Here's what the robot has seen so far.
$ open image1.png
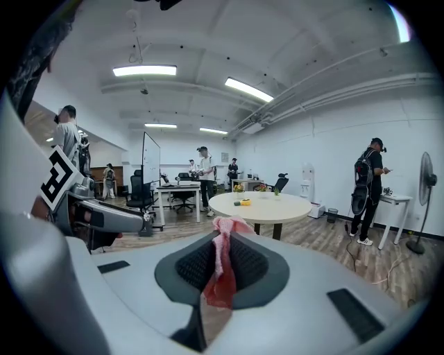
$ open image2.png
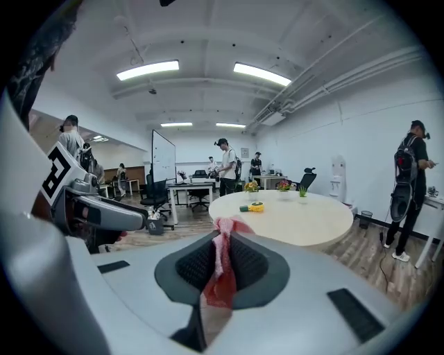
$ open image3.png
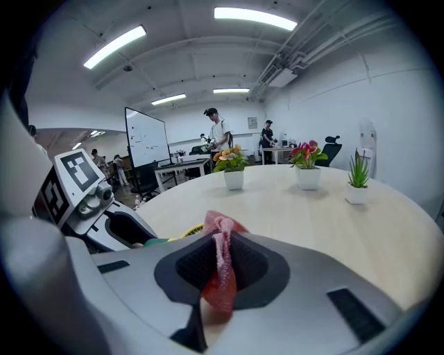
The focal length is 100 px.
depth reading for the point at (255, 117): 469cm
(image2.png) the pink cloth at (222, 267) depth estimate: 9cm
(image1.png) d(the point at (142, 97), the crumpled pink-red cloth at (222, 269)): 475cm
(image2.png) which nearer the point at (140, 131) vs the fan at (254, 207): The fan at (254, 207)
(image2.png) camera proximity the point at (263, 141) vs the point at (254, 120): The point at (254, 120)
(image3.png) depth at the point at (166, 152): 237cm
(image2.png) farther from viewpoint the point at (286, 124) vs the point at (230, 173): The point at (286, 124)
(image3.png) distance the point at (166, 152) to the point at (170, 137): 270cm
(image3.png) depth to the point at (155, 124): 189cm
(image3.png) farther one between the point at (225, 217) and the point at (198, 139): The point at (198, 139)
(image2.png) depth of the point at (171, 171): 261cm
